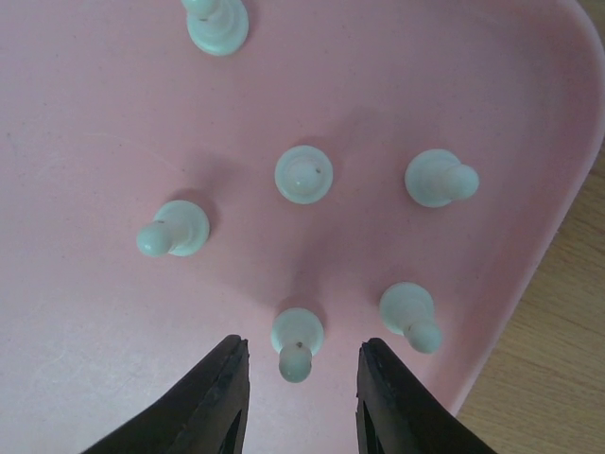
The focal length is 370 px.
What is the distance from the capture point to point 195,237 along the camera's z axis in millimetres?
103

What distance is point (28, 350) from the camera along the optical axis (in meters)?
0.116

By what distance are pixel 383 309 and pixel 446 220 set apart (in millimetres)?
32

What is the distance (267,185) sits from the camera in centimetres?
10.6

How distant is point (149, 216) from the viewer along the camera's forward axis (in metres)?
0.108

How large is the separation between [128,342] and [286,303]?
0.052 meters

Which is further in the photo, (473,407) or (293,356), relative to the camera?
(473,407)

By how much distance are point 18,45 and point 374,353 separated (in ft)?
0.401

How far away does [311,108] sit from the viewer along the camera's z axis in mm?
102

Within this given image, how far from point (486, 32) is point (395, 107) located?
0.030 m

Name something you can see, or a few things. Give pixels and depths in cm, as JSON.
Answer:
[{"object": "upright white pawn", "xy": [297, 342], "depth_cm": 10.4}]

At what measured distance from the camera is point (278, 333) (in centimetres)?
10.8

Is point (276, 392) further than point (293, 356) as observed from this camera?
Yes

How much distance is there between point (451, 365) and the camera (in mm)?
111

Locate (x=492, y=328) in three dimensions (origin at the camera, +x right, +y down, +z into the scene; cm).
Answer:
(5.3, 2.9, 10.3)

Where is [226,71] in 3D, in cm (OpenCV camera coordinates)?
(-2.1, -4.2, 10.0)

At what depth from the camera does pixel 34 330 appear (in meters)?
0.115
